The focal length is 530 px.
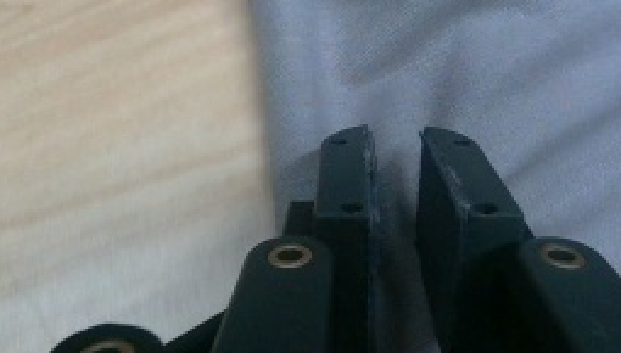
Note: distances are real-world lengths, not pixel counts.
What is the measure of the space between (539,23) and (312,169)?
69 mm

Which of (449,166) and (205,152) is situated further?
(205,152)

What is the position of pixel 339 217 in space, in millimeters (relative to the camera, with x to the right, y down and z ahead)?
(4, 6, 75)

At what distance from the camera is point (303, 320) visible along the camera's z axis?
5.9 centimetres

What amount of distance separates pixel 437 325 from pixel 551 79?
65 millimetres

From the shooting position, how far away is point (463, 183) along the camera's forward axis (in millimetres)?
79

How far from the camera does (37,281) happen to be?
0.111m

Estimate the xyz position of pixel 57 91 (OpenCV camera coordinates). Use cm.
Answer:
(-6.2, -2.1, 13.3)

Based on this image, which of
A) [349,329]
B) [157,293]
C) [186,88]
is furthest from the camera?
[186,88]

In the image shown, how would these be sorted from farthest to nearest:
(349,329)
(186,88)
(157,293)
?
(186,88) > (157,293) > (349,329)

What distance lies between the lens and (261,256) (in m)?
0.070

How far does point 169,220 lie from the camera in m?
0.116

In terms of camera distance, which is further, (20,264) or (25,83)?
(25,83)

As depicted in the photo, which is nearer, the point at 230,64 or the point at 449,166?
the point at 449,166

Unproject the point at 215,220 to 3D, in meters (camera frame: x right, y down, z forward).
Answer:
(-0.020, 0.009, 0.115)

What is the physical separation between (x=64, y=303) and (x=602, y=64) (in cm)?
12.6

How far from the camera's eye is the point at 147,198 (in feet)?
0.389

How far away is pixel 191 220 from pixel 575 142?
0.082 m

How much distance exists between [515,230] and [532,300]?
1.3cm

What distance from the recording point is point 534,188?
9.9 cm

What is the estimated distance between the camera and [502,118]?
0.108 meters

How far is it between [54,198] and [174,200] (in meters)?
0.026

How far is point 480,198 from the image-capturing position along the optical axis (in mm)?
75
